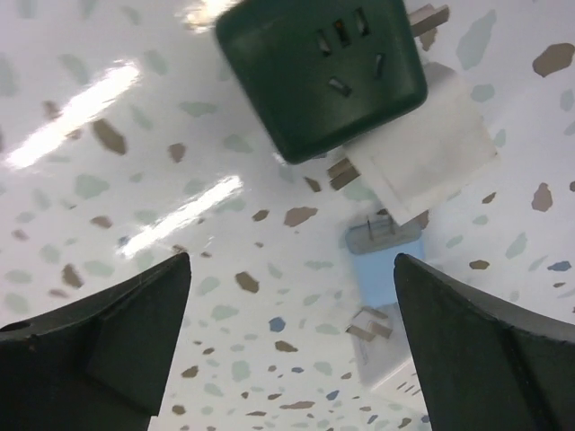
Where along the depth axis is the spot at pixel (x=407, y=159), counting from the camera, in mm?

Approx. 158 millimetres

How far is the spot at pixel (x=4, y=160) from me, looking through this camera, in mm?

Approx. 185 millimetres

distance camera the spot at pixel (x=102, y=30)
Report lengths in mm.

Approx. 155 millimetres

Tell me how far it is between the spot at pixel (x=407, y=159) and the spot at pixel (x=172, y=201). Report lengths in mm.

Approx. 129 millimetres

